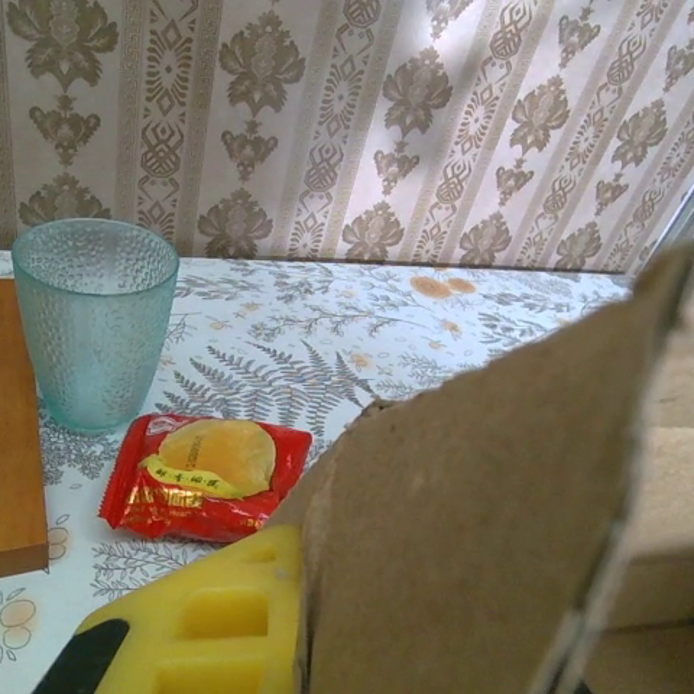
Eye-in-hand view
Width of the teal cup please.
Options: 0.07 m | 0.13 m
0.07 m
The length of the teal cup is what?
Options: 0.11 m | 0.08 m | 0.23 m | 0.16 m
0.11 m
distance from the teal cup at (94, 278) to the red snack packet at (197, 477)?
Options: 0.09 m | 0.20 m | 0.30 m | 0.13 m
0.13 m
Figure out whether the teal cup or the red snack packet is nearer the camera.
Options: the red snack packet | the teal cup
the red snack packet
